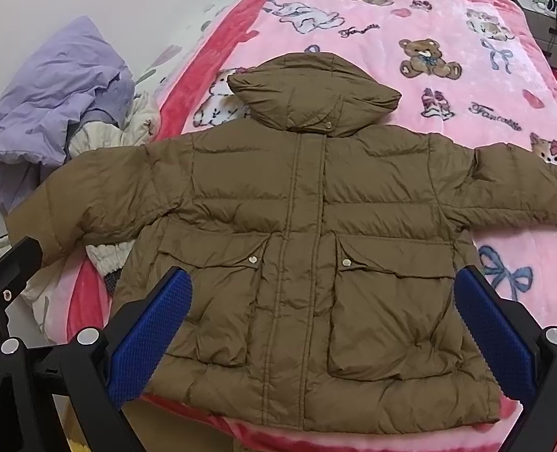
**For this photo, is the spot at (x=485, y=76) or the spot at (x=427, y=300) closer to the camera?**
the spot at (x=427, y=300)

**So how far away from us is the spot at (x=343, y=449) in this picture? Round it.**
16 in

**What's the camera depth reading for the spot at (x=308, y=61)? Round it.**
30 in

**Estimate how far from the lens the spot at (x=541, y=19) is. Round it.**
41 in

